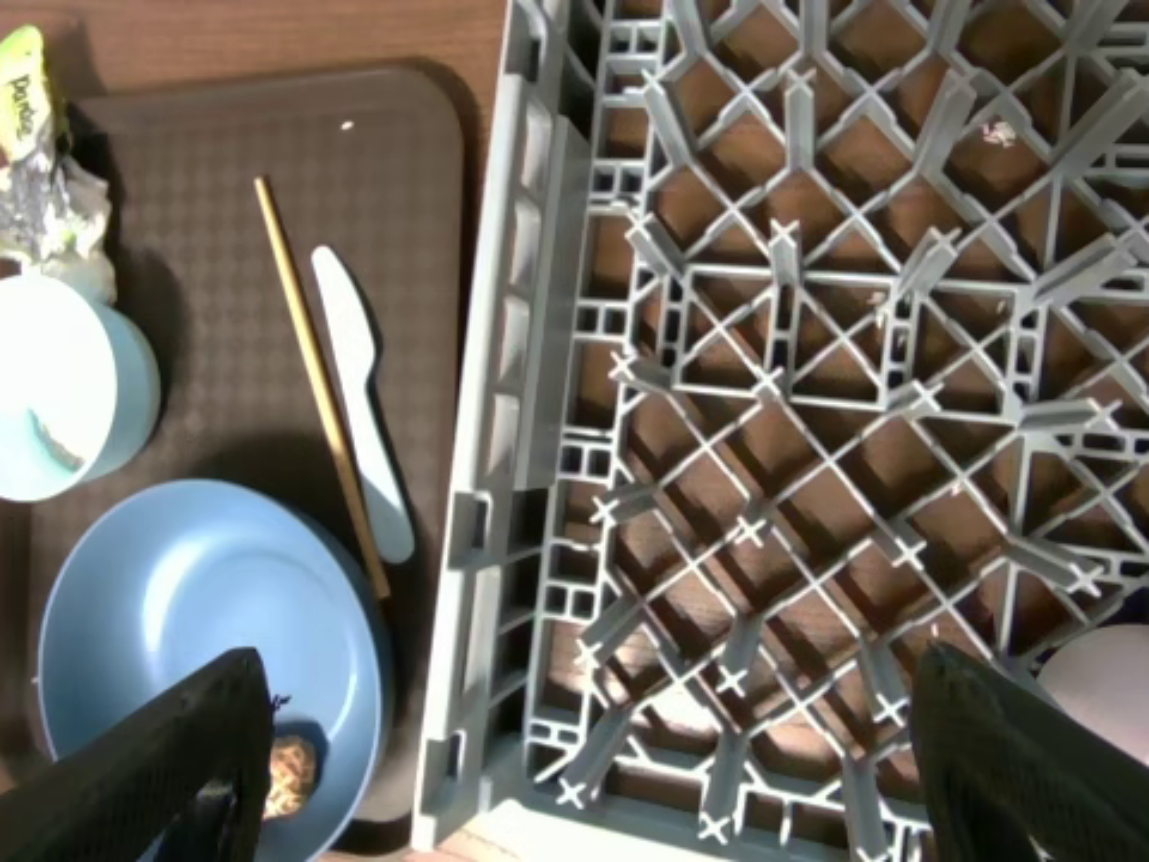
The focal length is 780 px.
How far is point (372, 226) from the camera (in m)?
0.416
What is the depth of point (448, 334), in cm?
40.1
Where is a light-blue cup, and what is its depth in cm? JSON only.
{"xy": [49, 372], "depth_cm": 45.5}
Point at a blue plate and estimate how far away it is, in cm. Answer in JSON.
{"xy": [199, 575], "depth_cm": 43.2}
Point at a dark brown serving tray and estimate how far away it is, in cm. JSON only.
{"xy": [353, 135], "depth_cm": 42.1}
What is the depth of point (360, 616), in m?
0.375
